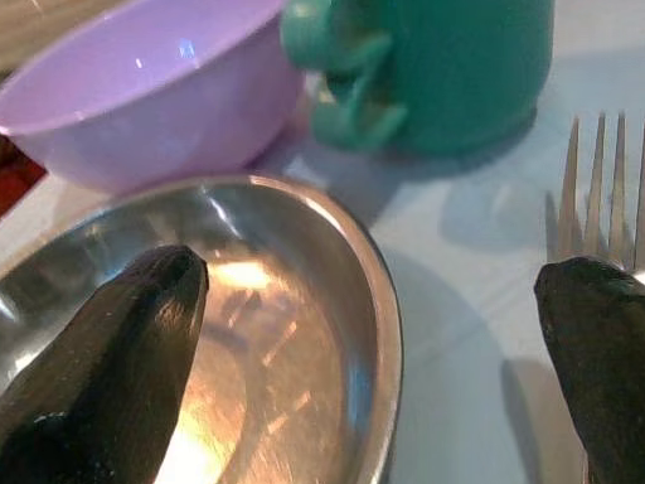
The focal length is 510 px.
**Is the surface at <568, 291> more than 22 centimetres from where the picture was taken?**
no

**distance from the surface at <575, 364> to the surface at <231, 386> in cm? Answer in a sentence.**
They're about 9.0 centimetres apart.

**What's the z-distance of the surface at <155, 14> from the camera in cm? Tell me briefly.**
25.6 centimetres from the camera.

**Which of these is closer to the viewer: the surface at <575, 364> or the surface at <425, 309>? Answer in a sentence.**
The surface at <575, 364> is nearer.

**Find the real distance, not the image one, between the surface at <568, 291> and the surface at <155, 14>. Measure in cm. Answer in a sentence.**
It comes to 24.3 centimetres.

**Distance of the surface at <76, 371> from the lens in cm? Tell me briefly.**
Depth: 6.1 centimetres.

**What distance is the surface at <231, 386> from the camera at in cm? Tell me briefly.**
Estimated at 14.2 centimetres.

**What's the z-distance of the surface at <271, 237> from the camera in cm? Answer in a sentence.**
It's about 15.7 centimetres away.

